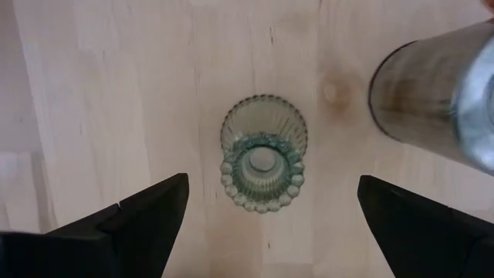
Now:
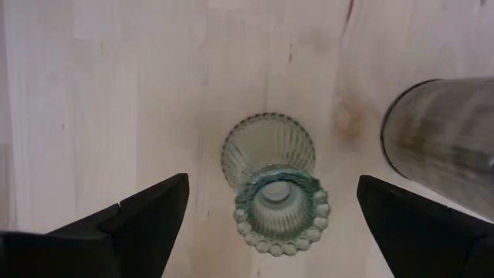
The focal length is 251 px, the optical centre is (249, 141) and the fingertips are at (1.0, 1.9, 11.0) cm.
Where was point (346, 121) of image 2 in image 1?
[333, 94]
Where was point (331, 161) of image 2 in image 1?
[323, 133]
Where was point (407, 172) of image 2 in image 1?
[399, 136]
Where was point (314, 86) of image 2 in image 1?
[298, 64]
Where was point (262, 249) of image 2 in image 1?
[249, 207]
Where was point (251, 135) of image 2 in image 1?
[243, 117]
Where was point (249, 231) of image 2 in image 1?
[237, 193]
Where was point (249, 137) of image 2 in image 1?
[242, 118]
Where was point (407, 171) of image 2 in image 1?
[399, 135]
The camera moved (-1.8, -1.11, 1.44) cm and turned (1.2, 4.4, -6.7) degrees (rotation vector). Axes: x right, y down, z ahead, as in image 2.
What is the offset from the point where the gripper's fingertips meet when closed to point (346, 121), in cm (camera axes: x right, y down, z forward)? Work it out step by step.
In image 1: (333, 94)
Lens distortion: small
Without the rotation = (333, 94) rotated by (-1.2, -4.4, 6.7) degrees = (316, 109)
Shift in x = 316 − 346 = -30 px
Pixels from centre = 316 − 249 = 67 px
Depth = (focal length × move right − pixels from centre × move ahead) / shift = (251 × (-1.8) − 67 × 1.44) / (-30) = (-451.8 − 96.48) / (-30) = -548.28 / (-30) = 18.3 cm
Right of the camera = (x − centre x) × depth / focal length = (346 − 249) × 18.3 / 251 = 7.1 cm
Down from the camera = (y − centre y) × depth / focal length = (121 − 141) × 18.3 / 251 = -1.5 cm
Offset = (right, down, depth) − fingertips = (7.1, -1.5, 18.3) − (1.0, 1.9, 11.0) = (6.1, -3.4, 7.3) cm
Is that point where the fingertips would close? no
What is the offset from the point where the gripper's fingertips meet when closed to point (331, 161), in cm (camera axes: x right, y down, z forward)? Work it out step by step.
In image 1: (323, 133)
Lens distortion: small
Without the rotation = (323, 133) rotated by (-1.2, -4.4, 6.7) degrees = (303, 146)
Shift in x = 303 − 331 = -28 px
Pixels from centre = 303 − 249 = 54 px
Depth = (focal length × move right − pixels from centre × move ahead) / shift = (251 × (-1.8) − 54 × 1.44) / (-28) = (-451.8 − 77.76) / (-28) = -529.56 / (-28) = 18.9 cm
Right of the camera = (x − centre x) × depth / focal length = (331 − 249) × 18.9 / 251 = 6.2 cm
Down from the camera = (y − centre y) × depth / focal length = (161 − 141) × 18.9 / 251 = 1.5 cm
Offset = (right, down, depth) − fingertips = (6.2, 1.5, 18.9) − (1.0, 1.9, 11.0) = (5.2, -0.4, 7.9) cm
Is that point where the fingertips would close? no
